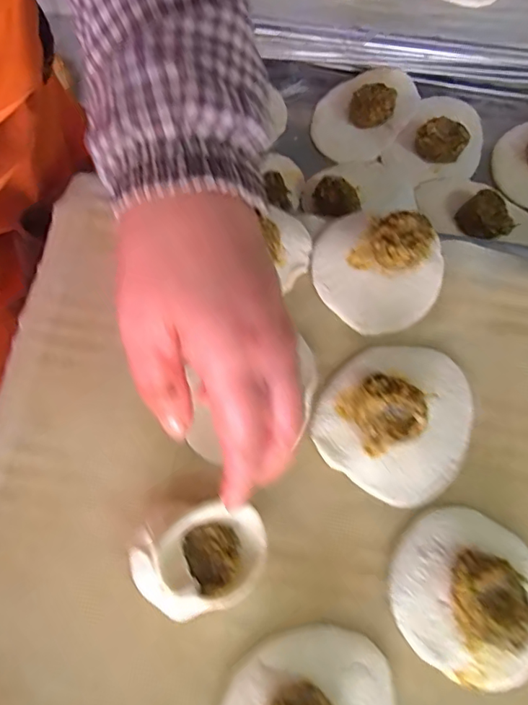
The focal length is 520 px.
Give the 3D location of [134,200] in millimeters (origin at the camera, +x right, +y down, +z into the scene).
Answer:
(-48, -57, 188)

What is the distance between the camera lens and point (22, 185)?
46.9 centimetres

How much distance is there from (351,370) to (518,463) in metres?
0.118

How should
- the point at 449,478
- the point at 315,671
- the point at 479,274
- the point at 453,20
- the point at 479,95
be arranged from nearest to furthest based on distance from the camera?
the point at 315,671 → the point at 449,478 → the point at 479,274 → the point at 453,20 → the point at 479,95

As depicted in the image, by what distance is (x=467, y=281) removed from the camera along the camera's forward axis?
14.48 inches

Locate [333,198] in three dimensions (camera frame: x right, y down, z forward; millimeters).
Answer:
(58, -130, 429)

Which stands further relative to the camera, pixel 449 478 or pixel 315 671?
pixel 449 478

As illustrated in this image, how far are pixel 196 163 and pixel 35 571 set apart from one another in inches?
10.03

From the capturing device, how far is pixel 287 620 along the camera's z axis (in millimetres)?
303

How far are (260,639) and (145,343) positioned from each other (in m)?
0.195

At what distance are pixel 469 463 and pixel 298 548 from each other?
120mm

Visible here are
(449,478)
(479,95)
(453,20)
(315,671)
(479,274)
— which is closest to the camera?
(315,671)

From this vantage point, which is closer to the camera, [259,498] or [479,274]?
[259,498]

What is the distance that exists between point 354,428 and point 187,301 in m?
0.177

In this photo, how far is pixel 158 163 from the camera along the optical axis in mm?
187

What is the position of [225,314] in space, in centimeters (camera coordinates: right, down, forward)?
(-1.4, -1.4, 18.9)

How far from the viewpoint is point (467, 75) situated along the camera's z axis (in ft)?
1.584

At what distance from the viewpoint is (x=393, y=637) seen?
0.305m

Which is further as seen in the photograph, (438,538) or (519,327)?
(519,327)

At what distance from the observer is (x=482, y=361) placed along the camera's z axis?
352 millimetres

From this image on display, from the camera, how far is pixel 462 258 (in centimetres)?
37.2

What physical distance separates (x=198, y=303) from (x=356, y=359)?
17.8 cm

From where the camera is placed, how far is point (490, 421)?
34.1 centimetres
